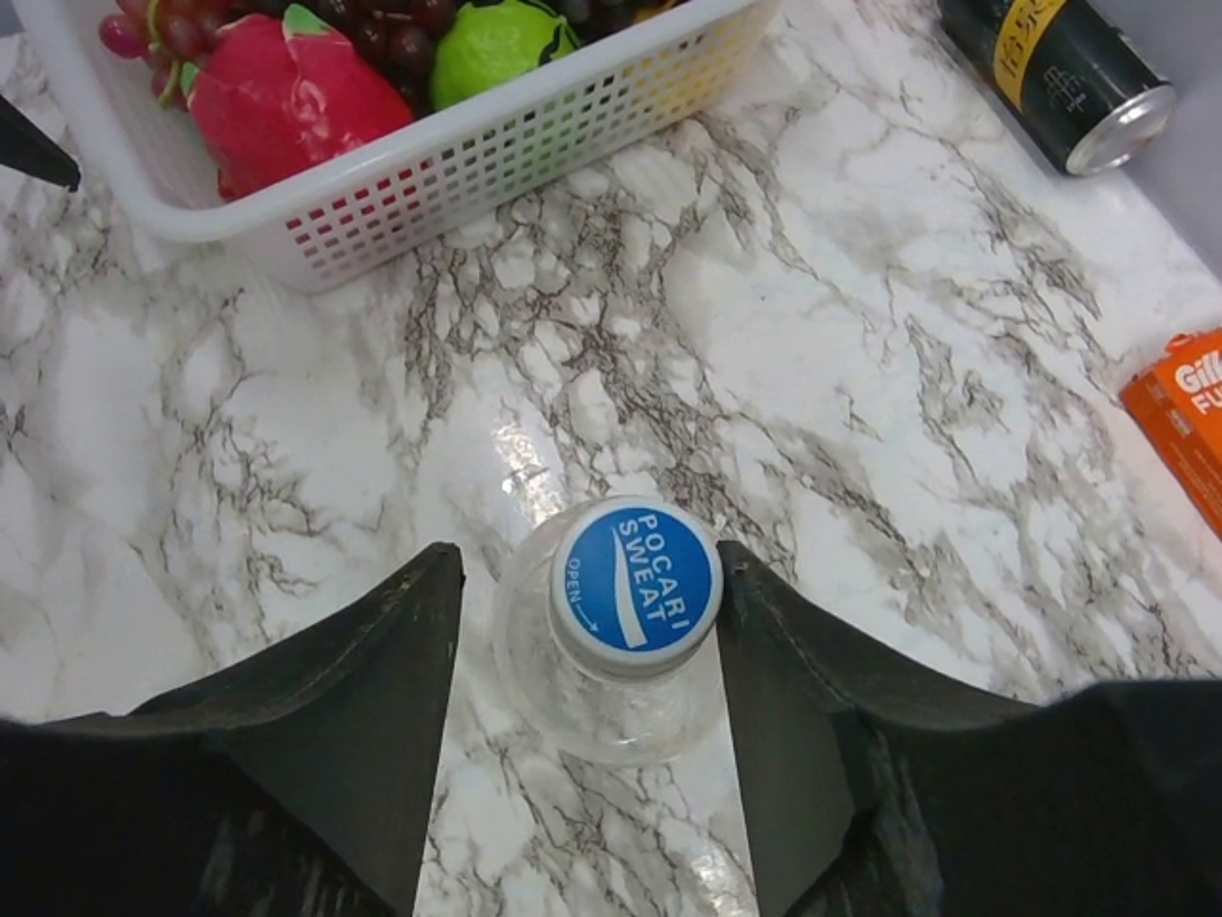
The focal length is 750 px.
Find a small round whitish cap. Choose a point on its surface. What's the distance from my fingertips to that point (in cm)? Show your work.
Where the fingertips would meet: pixel (585, 562), depth ≈ 14.9 cm
Small round whitish cap: pixel (634, 564), depth ≈ 12.8 cm
Ahead = object depth - fingertip depth = 12.8 - 14.9 = -2.1 cm
Right of the fingertips ≈ 0.9 cm
Down from the fingertips ≈ -0.2 cm
Straight-line distance = sqrt(ahead^2 + right^2 + down^2) = sqrt((-2.1)^2 + 0.9^2 + (-0.2)^2) = 2.3 cm
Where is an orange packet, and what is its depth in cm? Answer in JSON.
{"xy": [1173, 400], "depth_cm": 34.5}
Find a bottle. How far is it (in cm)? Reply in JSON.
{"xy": [608, 597], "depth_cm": 12.7}
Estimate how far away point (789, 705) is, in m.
0.085
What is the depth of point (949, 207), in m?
0.415
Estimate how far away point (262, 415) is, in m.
0.367
